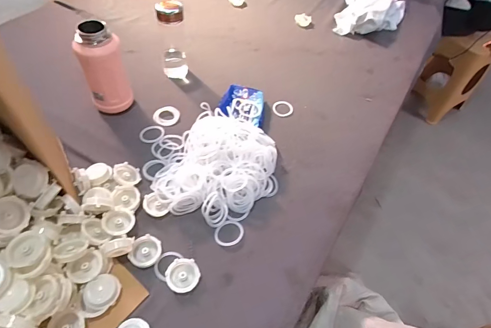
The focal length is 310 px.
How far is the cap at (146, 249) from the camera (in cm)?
59.4
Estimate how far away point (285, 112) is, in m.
0.883
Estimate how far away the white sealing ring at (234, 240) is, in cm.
63.8
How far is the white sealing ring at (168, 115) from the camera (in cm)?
83.0
